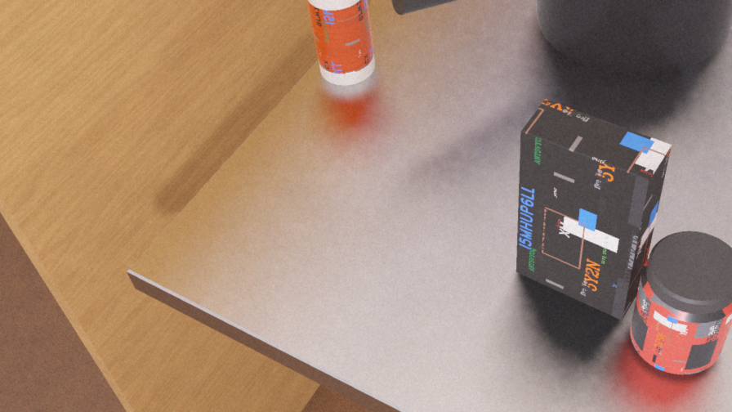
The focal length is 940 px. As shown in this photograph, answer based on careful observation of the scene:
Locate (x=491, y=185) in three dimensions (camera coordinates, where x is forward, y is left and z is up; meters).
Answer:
(0.827, -0.111, 0.018)

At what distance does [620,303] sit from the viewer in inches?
28.00

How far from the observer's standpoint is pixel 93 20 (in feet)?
2.75

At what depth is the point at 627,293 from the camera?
69.8cm

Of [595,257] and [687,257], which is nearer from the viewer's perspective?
[687,257]

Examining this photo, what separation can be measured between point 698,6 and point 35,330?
132.7 centimetres

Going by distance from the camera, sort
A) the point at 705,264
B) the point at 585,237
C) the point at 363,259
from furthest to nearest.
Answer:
the point at 363,259, the point at 585,237, the point at 705,264

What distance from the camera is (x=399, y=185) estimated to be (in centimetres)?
83.8

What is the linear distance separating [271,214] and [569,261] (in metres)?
0.27

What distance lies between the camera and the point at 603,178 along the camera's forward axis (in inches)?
24.57

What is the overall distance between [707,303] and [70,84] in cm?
56.6

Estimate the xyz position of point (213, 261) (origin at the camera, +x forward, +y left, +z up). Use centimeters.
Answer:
(80.4, 13.1, -4.8)

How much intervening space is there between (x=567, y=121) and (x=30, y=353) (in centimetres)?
132.4

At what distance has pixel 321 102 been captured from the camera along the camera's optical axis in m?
0.92

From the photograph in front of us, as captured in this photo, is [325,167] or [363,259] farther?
[325,167]

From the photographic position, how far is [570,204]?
2.176 feet

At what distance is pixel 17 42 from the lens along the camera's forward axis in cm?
77.4
